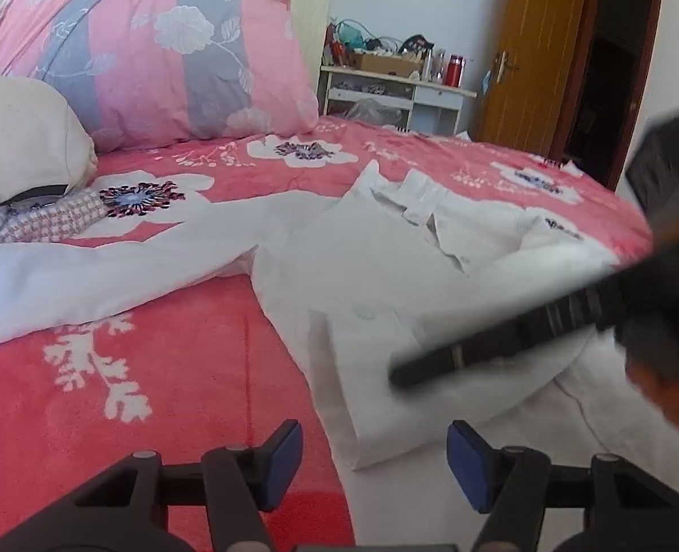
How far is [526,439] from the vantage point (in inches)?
8.38

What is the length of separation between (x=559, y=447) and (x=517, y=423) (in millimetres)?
30

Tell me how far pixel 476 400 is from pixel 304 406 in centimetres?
9.9

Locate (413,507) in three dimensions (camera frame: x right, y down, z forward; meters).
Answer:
(0.032, 0.103, 0.169)

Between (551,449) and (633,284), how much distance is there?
0.123m

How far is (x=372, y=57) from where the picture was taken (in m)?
2.032

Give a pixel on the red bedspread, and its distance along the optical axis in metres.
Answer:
(154, 373), 0.233 metres

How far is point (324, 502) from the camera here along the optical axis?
0.170 metres

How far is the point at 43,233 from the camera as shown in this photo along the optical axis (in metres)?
0.376

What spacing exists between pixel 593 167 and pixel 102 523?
3.441 m

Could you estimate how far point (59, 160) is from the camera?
0.398 metres

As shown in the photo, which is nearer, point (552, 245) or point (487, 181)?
point (552, 245)

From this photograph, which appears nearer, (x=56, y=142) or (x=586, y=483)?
(x=586, y=483)

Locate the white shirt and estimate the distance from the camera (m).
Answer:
[427, 304], 0.338 m

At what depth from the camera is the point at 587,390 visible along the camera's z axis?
25.8cm

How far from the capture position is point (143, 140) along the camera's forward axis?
73.4 cm

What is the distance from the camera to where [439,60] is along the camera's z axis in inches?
84.38

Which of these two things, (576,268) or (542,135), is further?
(542,135)

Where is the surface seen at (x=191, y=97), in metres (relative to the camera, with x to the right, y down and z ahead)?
(-0.283, -0.345, 0.729)
